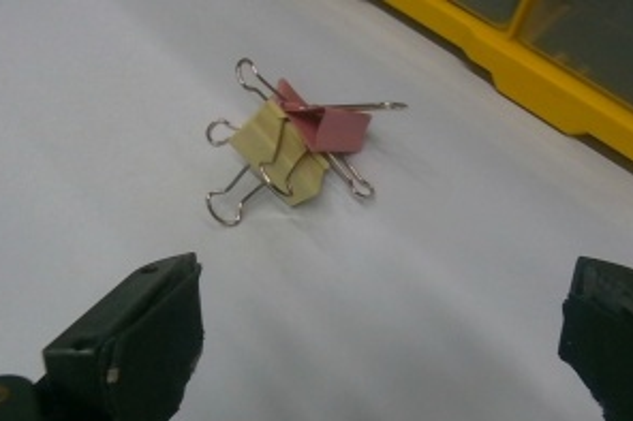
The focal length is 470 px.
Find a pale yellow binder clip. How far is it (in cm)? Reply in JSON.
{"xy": [296, 137], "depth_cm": 21.0}
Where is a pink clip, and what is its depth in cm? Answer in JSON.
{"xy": [330, 127], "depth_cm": 21.0}
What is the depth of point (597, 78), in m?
0.243
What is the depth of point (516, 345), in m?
0.193
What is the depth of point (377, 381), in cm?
18.0
